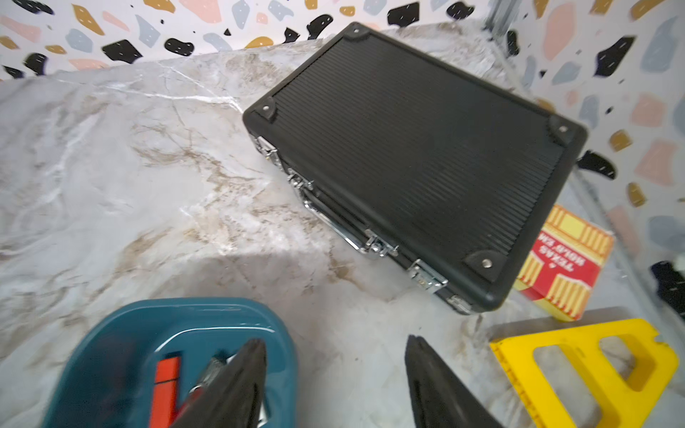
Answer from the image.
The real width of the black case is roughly 29 centimeters.
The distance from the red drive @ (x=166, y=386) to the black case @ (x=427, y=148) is 30 centimeters.
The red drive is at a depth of 20 centimeters.
